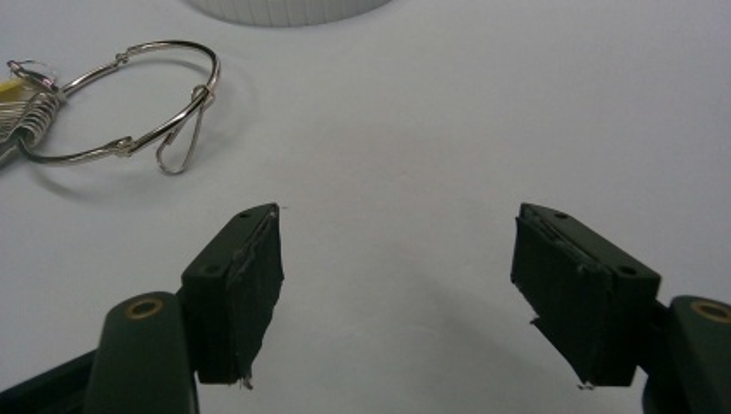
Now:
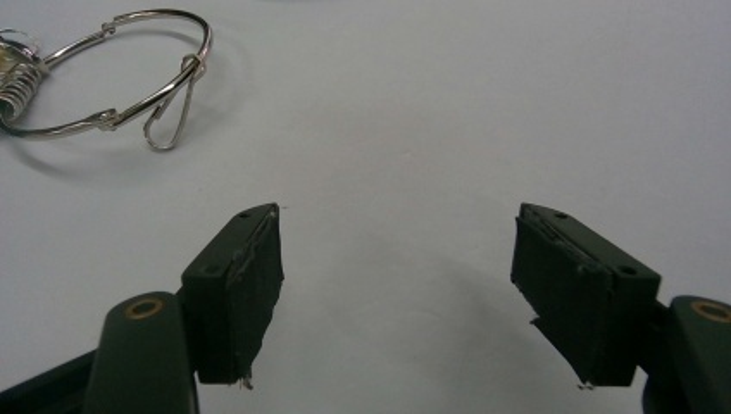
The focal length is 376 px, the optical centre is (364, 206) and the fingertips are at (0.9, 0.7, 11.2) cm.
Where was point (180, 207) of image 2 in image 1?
[190, 228]
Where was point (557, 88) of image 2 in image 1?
[550, 107]
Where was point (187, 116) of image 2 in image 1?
[196, 141]
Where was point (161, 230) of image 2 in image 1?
[172, 249]
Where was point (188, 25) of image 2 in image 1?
[198, 55]
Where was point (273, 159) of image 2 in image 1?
[278, 181]
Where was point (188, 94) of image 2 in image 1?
[198, 121]
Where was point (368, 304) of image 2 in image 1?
[367, 312]
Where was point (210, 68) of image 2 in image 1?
[218, 96]
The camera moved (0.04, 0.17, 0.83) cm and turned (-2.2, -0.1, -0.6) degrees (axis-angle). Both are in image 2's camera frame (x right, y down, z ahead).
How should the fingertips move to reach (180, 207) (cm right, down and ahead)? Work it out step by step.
Match in image 1: (190, 228)
Lens distortion: small
Without the rotation = (190, 228) rotated by (2.2, 0.1, 0.6) degrees = (191, 212)
Disparity in x = 191 - 180 = 11 px
Pixels from centre = 191 - 364 = -173 px
Depth = (focal length * move right - pixels from centre * move ahead) / disparity = (376 * 0.04 - (-173) * 0.83) / 11 = (15.04 - (-143.59)) / 11 = 158.63 / 11 = 14.4 cm
Right of the camera = (x - centre x) * depth / focal length = (180 - 364) * 14.4 / 376 = -7.0 cm
Down from the camera = (y - centre y) * depth / focal length = (207 - 206) * 14.4 / 376 = 0.0 cm
From the fingertips = (right, down, depth) - fingertips = (-7.0, 0.0, 14.4) - (0.9, 0.7, 11.2) = (-7.9, -0.7, 3.2) cm
Between the fingers? no
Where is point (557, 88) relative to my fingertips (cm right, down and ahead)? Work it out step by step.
Match in image 1: (550, 107)
Lens distortion: small
Without the rotation = (550, 107) rotated by (2.2, 0.1, 0.6) degrees = (554, 93)
Disparity in y = 93 - 88 = 5 px, too small to triangulate
Depth: about 16.4 cm
Right of the camera = (x - centre x) * depth / focal length = (557 - 364) * 16.4 / 376 = 8.4 cm
Down from the camera = (y - centre y) * depth / focal length = (88 - 206) * 16.4 / 376 = -5.1 cm
From the fingertips = (right, down, depth) - fingertips = (8.4, -5.1, 16.4) - (0.9, 0.7, 11.2) = (7.5, -5.8, 5.2) cm
Between the fingers? no
